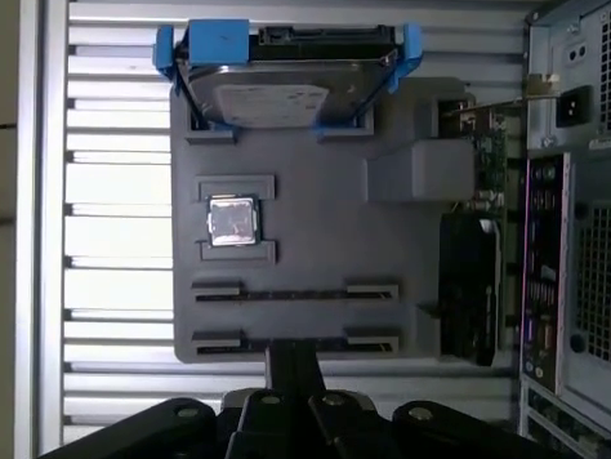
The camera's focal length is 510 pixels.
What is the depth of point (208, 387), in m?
0.382
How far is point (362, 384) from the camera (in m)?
0.380
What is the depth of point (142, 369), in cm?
38.2
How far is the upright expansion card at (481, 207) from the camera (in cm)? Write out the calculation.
Actual size ≈ 15.5 cm
Edge pixels: (481, 106), (481, 364)
Size in the image = 364 - 106 = 258 px
Distance from the camera = focal length × actual size / size in the image = 510 × 15.5 / 258 = 30.6 cm
